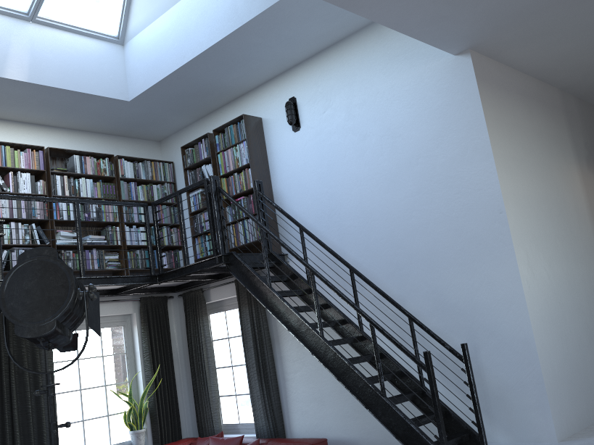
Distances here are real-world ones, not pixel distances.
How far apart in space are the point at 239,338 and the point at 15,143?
3.41 meters

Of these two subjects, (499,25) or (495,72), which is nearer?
(499,25)

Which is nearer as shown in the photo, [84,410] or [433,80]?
[433,80]

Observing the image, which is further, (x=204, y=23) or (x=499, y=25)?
(x=204, y=23)

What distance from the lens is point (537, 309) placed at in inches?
211

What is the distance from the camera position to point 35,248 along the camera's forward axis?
2.62 m

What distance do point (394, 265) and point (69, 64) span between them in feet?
13.3

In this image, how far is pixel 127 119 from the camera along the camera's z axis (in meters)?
7.82

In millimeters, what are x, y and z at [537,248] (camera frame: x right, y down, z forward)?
(2079, 222, 5653)

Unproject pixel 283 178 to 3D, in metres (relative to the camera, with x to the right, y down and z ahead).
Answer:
(-0.16, -0.49, 7.16)

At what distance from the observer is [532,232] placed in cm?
567

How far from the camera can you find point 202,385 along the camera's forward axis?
784 cm

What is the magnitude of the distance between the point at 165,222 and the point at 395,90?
359 centimetres

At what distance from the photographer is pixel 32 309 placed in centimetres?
251

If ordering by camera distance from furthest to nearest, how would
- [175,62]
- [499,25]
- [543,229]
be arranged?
[175,62], [543,229], [499,25]

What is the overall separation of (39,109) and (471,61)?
15.3ft

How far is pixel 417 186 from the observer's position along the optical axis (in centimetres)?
597

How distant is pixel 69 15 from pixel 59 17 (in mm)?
116

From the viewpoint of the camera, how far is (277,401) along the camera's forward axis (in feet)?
23.1

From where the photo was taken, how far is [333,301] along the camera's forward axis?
661cm

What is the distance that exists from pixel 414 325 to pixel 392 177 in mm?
1398

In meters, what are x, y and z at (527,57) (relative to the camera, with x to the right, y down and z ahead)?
(2.15, -1.54, 6.06)

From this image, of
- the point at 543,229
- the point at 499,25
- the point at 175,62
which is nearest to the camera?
the point at 499,25
